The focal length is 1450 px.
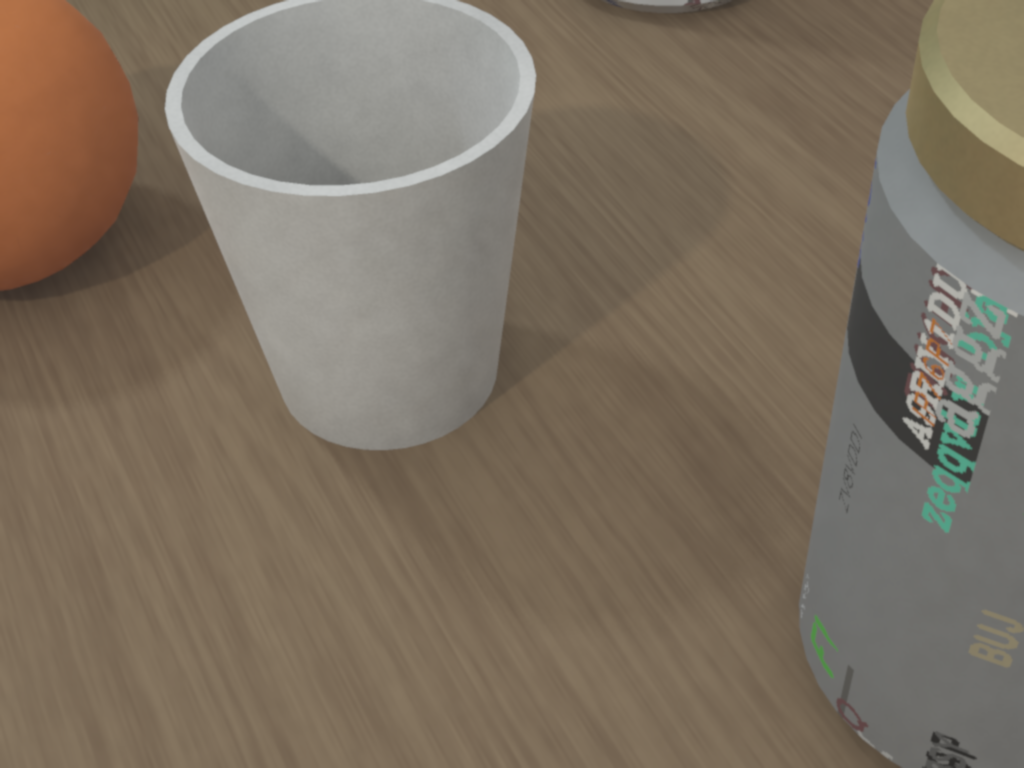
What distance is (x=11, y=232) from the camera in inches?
12.82

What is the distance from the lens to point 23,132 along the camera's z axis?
12.50 inches

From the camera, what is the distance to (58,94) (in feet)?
1.058

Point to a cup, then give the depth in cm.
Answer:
[365,260], 27.0 cm

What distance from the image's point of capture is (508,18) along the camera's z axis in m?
0.445

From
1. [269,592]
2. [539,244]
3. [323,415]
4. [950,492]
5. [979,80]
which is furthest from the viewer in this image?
[539,244]

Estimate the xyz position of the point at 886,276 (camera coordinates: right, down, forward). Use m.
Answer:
(0.052, -0.015, 0.201)

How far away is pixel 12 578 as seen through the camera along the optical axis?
29.7 cm

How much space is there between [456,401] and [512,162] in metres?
0.061

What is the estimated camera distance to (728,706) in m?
0.270

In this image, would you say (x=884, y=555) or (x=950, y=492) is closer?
(x=950, y=492)

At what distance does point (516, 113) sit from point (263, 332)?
72 mm

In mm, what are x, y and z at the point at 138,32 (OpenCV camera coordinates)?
(-115, -108, 447)

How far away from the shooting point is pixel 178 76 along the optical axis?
0.286 m

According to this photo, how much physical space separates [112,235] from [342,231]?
134mm

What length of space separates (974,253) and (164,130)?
0.916 ft

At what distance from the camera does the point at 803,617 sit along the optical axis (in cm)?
27.0

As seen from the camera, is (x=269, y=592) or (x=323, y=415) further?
(x=323, y=415)
